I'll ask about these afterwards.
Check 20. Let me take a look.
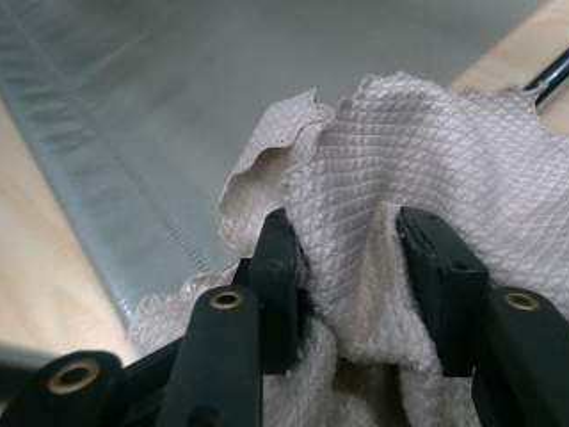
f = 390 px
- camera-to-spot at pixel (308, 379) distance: 75 millimetres.
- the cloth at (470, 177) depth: 91 millimetres.
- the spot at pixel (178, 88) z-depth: 183 millimetres.
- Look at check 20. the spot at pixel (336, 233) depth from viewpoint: 85 millimetres.
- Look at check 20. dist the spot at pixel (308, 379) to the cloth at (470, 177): 60 millimetres.
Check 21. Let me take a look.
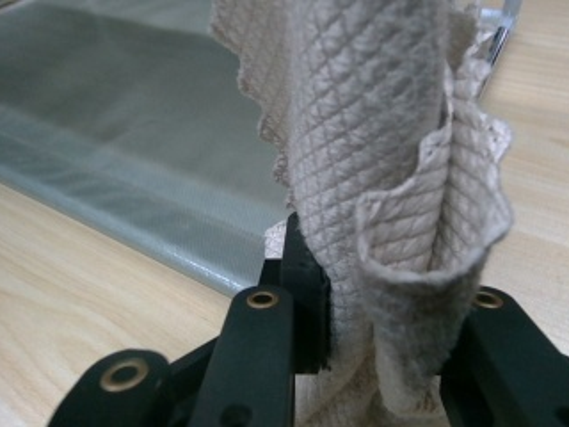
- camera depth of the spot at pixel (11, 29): 372 millimetres.
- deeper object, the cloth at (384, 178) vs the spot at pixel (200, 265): The spot at pixel (200, 265).
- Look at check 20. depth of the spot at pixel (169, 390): 50 millimetres.
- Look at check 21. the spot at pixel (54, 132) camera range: 250 millimetres.
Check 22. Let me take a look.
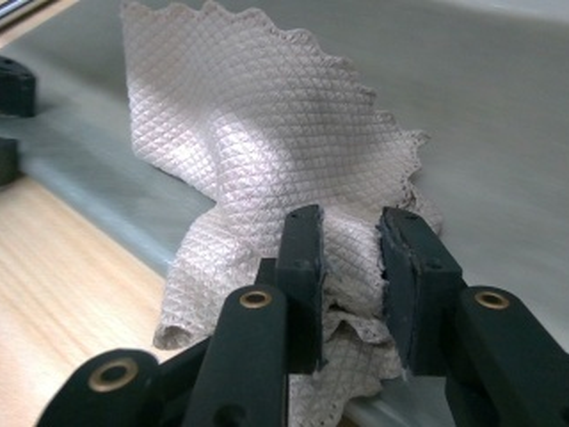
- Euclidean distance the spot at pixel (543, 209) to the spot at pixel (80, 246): 158 millimetres.
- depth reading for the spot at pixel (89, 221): 150 millimetres.
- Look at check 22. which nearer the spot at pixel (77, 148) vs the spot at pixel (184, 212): The spot at pixel (184, 212).
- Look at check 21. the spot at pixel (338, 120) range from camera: 60 millimetres.
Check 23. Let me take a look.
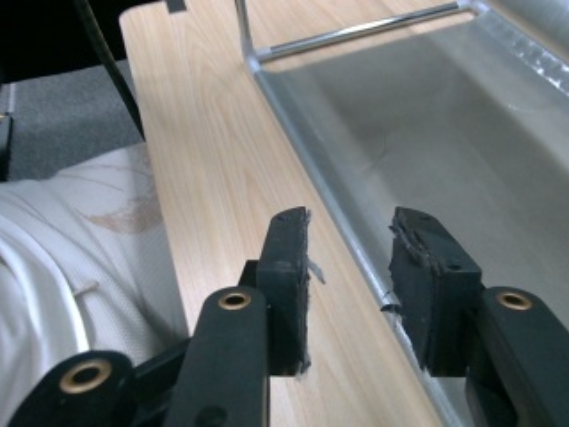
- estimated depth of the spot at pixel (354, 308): 228 millimetres.
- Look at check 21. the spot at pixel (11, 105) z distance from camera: 279 millimetres.
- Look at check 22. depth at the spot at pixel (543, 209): 112 millimetres.
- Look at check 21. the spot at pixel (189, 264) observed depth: 169 millimetres.
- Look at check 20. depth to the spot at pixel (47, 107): 201 millimetres.
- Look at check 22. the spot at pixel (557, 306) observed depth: 96 millimetres.
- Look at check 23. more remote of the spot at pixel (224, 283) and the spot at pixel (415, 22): The spot at pixel (415, 22).
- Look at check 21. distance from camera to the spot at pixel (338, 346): 81 millimetres.
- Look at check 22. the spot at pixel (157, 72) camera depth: 127 millimetres.
